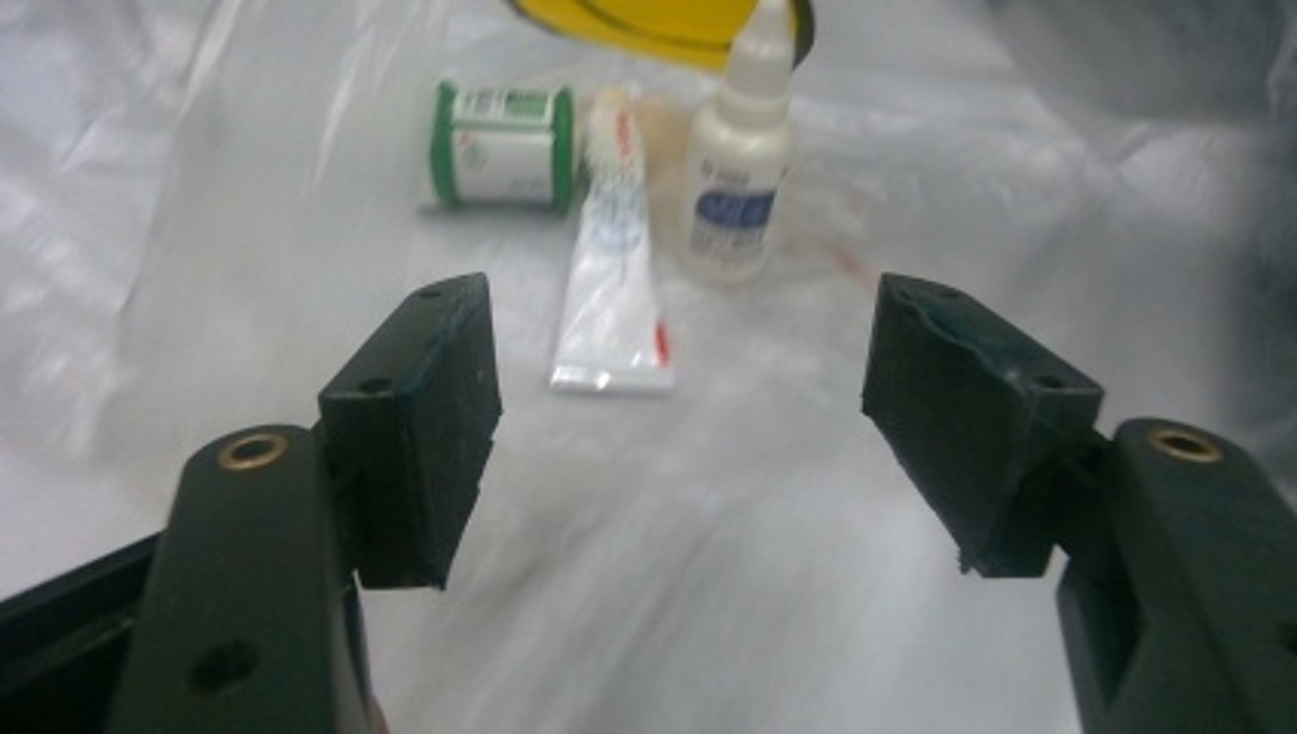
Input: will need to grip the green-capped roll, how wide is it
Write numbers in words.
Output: four centimetres
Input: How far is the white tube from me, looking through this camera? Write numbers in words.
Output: twenty centimetres
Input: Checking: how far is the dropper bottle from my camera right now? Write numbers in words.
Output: eighteen centimetres
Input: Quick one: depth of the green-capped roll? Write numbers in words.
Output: twenty-one centimetres
